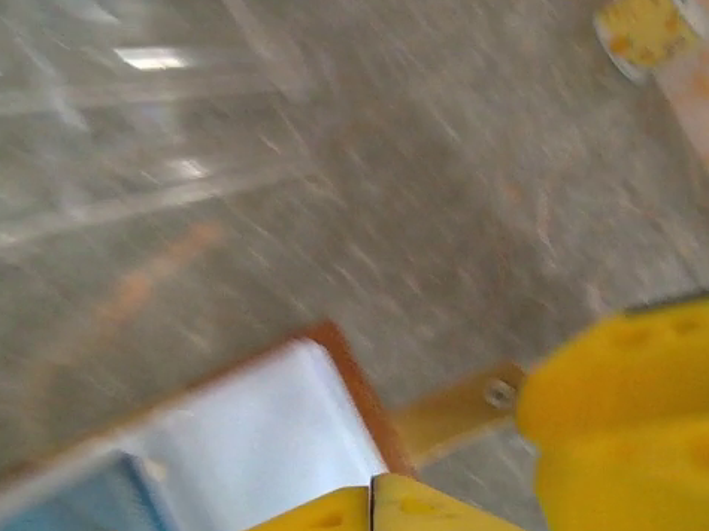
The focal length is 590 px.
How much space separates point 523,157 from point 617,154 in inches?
5.26

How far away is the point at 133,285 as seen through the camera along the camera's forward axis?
7.05 inches

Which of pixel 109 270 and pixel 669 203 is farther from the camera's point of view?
pixel 669 203

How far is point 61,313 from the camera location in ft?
0.537

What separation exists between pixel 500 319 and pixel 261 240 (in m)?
0.126

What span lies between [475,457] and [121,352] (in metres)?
0.143

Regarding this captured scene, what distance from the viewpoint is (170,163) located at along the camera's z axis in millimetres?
204

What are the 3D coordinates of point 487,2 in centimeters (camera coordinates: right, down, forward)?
(9.1, -17.9, 40.3)

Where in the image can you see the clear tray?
[67, 112]

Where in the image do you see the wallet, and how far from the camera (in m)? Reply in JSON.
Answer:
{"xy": [261, 433], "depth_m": 0.178}

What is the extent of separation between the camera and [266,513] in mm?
169

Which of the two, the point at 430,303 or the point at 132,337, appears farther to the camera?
the point at 430,303

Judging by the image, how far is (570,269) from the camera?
1.100 ft

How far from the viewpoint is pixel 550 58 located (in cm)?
43.0

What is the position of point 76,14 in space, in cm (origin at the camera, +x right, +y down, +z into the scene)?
(-9.4, -8.5, 20.5)

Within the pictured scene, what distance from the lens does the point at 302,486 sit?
0.179 m

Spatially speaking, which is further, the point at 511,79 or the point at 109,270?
the point at 511,79

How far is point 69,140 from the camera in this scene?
0.185 m
